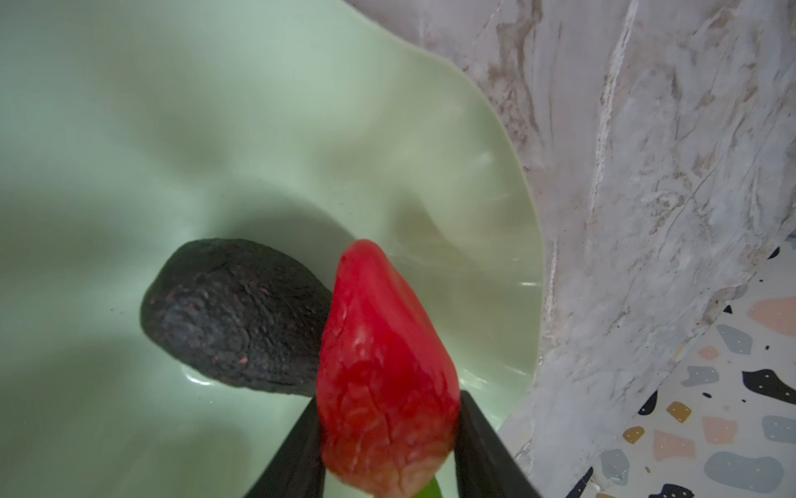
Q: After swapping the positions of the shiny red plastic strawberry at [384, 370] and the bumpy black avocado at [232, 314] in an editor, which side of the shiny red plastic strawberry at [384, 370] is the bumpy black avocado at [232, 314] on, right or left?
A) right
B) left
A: A
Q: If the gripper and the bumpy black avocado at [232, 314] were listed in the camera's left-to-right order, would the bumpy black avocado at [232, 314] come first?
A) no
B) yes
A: B
